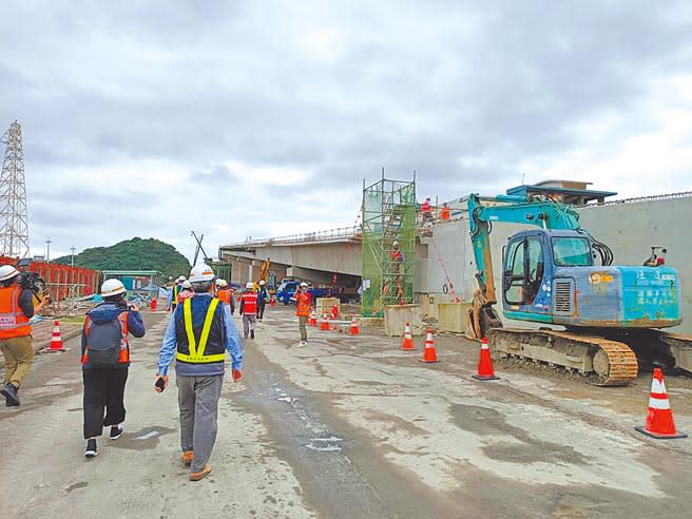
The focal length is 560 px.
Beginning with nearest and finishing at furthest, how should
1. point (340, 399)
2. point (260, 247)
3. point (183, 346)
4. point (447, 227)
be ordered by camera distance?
point (183, 346) < point (340, 399) < point (447, 227) < point (260, 247)

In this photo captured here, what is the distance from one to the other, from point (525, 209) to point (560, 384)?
4532mm

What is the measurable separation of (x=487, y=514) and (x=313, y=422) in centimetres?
301

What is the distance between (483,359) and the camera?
34.1 feet

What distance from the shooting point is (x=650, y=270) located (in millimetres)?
9922

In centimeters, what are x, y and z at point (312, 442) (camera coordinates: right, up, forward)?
(-35, -194, 589)

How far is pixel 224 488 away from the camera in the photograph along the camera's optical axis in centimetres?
454

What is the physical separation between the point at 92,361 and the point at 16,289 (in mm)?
2926

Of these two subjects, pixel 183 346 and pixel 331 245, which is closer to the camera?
pixel 183 346

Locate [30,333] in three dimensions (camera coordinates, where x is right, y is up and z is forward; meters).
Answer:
(-4.48, -1.05, 7.87)

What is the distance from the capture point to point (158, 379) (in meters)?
5.05

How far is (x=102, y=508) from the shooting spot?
413 centimetres

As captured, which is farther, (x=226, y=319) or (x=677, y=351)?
(x=677, y=351)

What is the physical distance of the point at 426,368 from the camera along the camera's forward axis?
38.1 ft

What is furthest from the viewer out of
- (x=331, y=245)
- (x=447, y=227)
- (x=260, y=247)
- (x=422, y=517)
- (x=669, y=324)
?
(x=260, y=247)

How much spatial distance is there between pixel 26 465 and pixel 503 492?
426 centimetres

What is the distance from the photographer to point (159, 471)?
4965mm

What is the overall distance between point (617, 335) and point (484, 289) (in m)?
2.98

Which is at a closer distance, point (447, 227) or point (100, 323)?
point (100, 323)

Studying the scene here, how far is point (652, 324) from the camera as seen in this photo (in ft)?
32.4

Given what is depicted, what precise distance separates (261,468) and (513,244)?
28.2ft

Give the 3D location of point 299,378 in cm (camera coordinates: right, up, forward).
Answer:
(-85, -215, 1006)

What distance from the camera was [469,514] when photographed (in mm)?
4152
